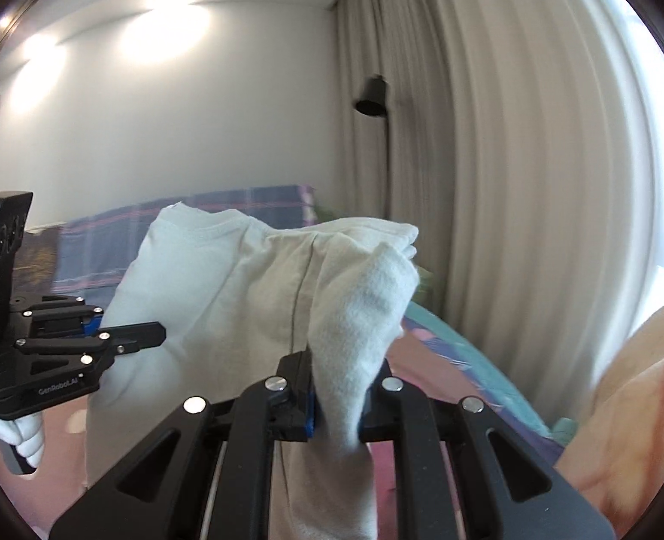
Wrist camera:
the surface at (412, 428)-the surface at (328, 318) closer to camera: the surface at (412, 428)
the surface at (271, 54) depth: 118.0 centimetres
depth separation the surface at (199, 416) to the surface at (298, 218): 121.7 centimetres
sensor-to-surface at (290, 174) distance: 141.1 centimetres
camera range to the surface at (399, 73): 82.6 centimetres
